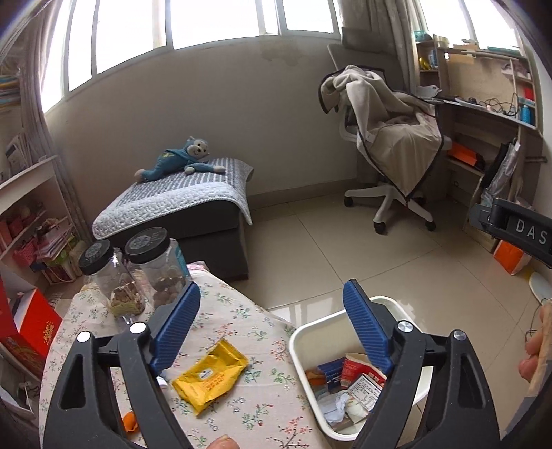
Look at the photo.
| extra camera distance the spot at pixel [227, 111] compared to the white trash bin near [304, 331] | 0.683 meters. |
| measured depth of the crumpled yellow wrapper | 0.270 meters. |
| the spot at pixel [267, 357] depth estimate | 0.298 meters. |
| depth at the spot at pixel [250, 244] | 1.020 meters. |
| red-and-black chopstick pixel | Not in view. |
